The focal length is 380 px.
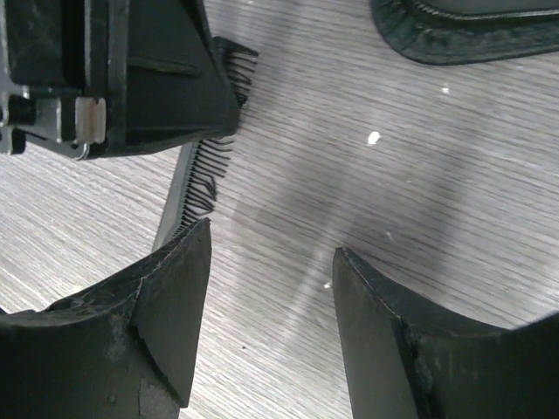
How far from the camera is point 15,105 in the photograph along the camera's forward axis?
7.0 centimetres

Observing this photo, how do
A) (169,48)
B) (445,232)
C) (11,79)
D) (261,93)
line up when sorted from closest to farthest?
(11,79)
(169,48)
(445,232)
(261,93)

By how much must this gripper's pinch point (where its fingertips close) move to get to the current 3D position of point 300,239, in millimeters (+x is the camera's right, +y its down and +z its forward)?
(14, -5, 11)

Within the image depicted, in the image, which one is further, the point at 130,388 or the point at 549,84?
the point at 549,84

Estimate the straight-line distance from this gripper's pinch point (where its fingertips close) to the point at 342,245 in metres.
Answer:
0.03

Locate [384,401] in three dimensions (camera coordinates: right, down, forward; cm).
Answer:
(2.2, 3.9, 7.7)

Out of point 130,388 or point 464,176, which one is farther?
point 464,176

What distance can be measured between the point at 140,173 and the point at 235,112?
0.07m

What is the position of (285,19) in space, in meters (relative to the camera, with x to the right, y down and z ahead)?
(0.002, -0.077, 0.152)

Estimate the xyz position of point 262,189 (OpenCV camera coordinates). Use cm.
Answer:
(-0.7, -0.9, 16.5)

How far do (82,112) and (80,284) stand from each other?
178 millimetres

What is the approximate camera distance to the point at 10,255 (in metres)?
0.24

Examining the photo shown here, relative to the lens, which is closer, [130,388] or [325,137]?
[130,388]

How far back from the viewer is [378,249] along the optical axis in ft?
0.48

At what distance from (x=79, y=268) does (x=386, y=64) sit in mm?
196

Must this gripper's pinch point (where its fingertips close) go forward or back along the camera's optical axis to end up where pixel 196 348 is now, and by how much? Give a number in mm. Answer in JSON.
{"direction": "back", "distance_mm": 19}

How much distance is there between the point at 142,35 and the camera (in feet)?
0.35

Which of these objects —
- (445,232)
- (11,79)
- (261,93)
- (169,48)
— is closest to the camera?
(11,79)

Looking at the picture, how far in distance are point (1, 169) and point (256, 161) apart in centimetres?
18.5

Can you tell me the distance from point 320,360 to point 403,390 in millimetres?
102

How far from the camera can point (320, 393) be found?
16.4cm

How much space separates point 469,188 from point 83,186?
193mm

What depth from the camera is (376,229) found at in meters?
0.15

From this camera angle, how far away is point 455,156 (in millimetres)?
133

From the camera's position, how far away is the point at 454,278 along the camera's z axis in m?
0.14

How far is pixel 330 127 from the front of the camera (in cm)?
15.0

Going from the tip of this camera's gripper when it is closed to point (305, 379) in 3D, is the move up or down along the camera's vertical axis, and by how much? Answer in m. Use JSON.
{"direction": "down", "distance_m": 0.058}
